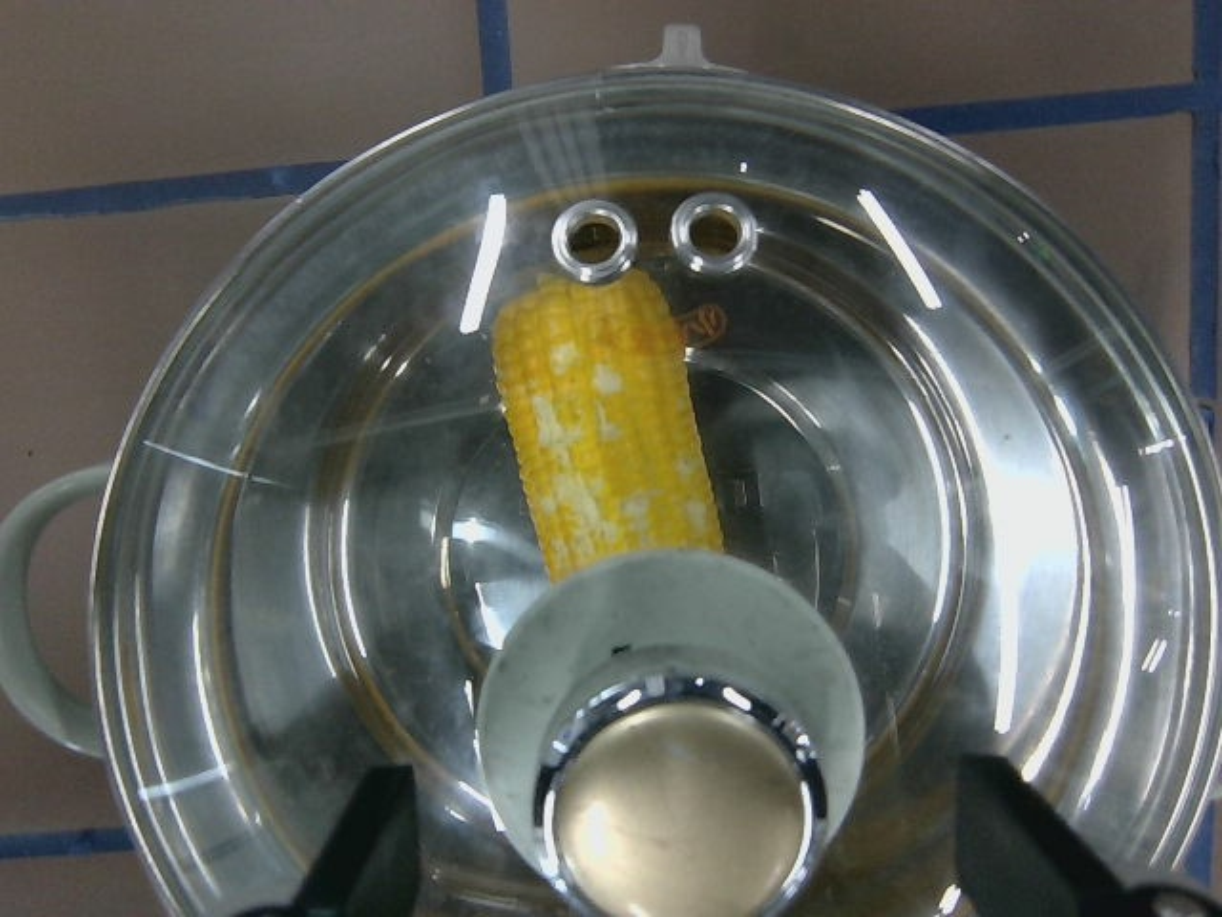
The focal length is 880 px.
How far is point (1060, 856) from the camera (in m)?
0.113
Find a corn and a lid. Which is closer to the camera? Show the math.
Corn: pixel (592, 373), depth ≈ 22.0 cm
Lid: pixel (948, 434), depth ≈ 24.9 cm
Compare the depths: 22.0 < 24.9
Closer: corn
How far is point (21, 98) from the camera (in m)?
0.298
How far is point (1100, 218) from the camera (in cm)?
30.5
